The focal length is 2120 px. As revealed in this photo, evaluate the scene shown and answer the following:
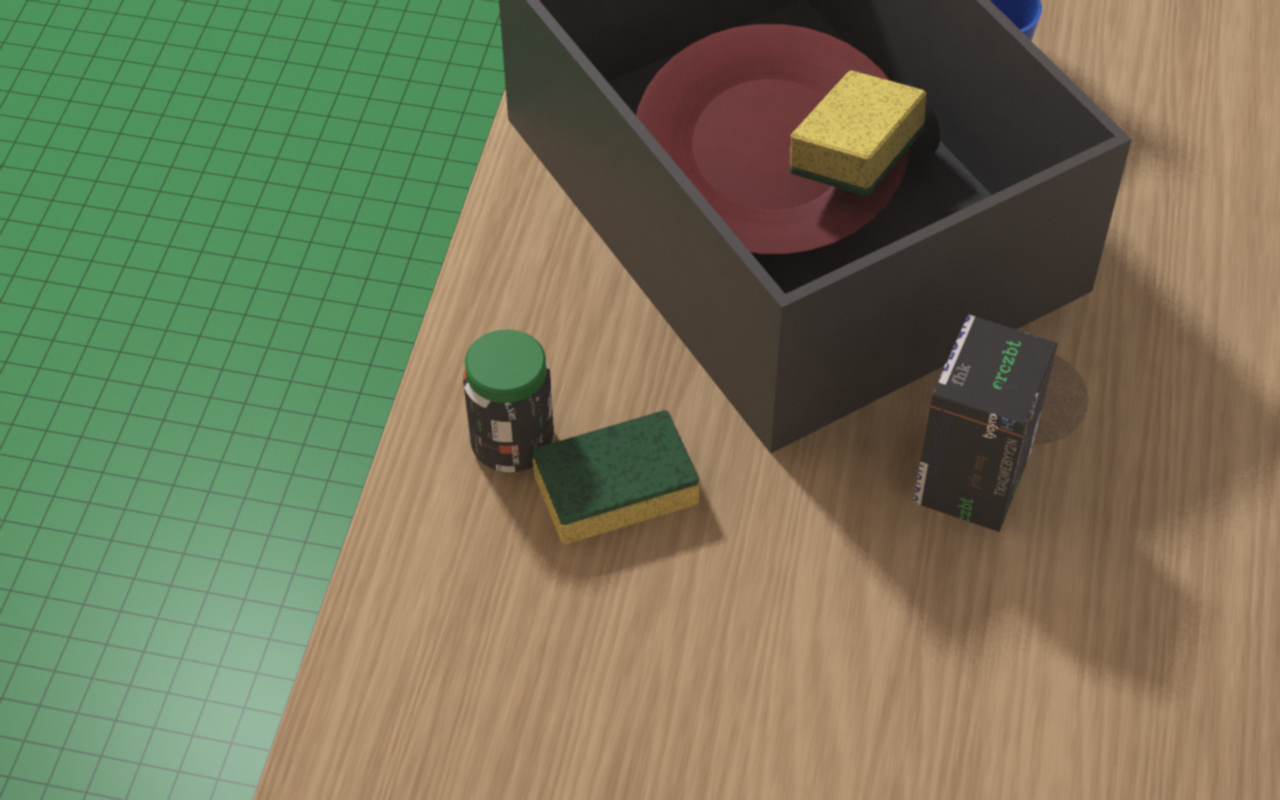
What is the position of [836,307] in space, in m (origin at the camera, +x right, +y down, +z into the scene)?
(0.136, -0.064, 1.462)

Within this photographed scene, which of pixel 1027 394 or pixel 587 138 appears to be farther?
pixel 587 138

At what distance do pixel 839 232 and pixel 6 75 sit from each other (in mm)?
1791

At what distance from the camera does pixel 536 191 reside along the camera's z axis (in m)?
1.717

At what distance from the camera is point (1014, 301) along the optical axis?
1.595m

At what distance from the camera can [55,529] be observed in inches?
100.31

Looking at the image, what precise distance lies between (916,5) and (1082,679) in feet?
1.855

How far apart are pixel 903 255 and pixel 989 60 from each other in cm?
24.5

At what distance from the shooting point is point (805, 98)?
1672 mm

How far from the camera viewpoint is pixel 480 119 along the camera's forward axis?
9.698 ft

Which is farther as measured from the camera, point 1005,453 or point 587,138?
point 587,138

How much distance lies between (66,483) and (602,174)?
121.0cm

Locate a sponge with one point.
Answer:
(857, 133)

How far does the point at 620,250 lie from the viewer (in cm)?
165.9

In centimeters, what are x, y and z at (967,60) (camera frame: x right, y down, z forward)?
(25.6, -26.5, 165.2)

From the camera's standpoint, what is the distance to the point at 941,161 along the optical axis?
1.731 meters

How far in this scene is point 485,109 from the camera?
116.83 inches

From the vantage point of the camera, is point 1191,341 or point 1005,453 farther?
point 1191,341
